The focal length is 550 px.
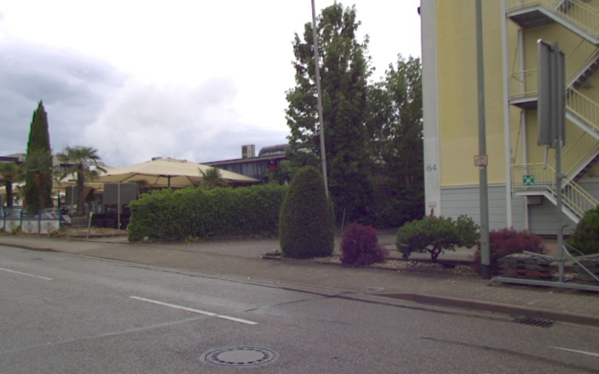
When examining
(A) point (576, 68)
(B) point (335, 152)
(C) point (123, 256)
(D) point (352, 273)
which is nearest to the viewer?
(D) point (352, 273)

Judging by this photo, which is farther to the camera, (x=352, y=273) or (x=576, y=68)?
(x=576, y=68)

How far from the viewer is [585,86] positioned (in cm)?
2054

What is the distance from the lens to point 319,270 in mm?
12728

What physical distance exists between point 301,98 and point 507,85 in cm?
973

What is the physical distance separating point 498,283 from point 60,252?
47.5ft

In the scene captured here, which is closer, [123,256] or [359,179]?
[123,256]

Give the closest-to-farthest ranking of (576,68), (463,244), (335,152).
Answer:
(463,244) < (576,68) < (335,152)

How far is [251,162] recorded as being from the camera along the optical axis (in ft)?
115

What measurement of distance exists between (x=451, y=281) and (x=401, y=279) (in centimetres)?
106

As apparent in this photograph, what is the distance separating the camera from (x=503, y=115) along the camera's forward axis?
22.4m

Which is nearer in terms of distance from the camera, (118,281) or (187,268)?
(118,281)

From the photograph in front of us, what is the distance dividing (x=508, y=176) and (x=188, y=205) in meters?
11.9

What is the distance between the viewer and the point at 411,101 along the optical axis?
105 feet

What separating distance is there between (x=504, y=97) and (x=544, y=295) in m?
14.9

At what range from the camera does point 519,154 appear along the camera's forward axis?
2190 cm

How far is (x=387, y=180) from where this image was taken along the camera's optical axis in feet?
124

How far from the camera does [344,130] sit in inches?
1051

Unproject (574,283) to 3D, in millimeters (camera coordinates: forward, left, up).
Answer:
(9272, -4585, -1572)

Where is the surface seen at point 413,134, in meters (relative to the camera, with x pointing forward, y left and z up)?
(31.05, -6.44, 2.89)

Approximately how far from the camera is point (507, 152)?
20.3 m

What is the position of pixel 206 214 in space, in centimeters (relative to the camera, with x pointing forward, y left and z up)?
(2097, 360, -102)

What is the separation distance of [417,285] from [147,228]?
1160cm
